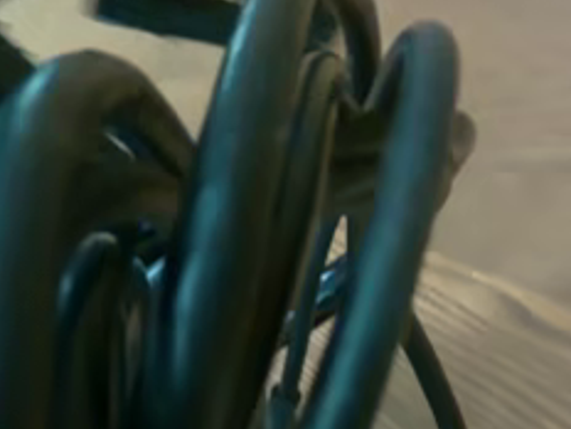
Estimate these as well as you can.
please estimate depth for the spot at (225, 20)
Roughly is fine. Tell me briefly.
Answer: Maybe 234 millimetres.
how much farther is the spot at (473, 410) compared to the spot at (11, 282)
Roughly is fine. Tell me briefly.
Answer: 307 millimetres more distance.
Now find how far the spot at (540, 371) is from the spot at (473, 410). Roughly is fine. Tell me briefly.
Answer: Close to 31 millimetres.
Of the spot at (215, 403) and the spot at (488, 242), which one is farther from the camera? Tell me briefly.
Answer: I'd go with the spot at (488, 242).
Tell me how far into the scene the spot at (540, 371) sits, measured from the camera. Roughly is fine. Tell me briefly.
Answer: Roughly 353 millimetres.
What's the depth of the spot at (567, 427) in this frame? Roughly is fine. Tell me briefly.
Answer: That's 328 millimetres.
